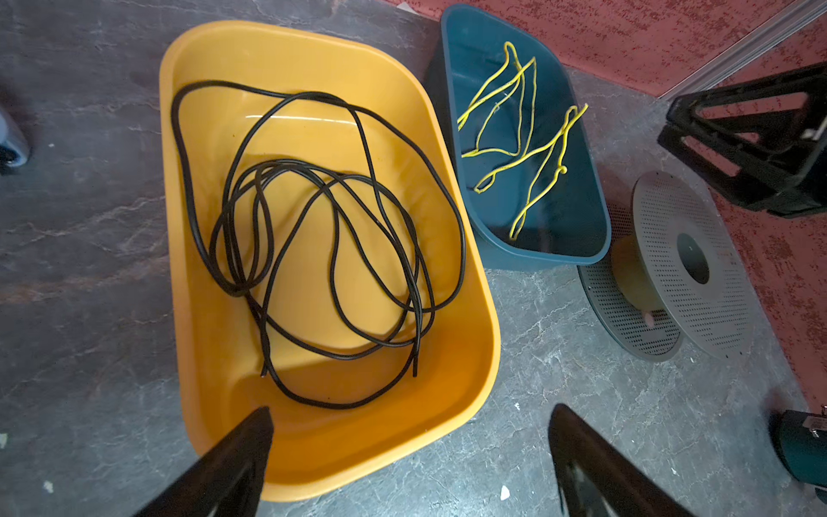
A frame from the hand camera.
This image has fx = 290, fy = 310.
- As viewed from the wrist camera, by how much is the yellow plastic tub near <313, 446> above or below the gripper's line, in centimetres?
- down 6.3 centimetres
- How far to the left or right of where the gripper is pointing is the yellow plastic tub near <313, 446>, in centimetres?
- left 4.9 centimetres
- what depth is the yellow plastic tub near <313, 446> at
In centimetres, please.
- 15.1 centimetres
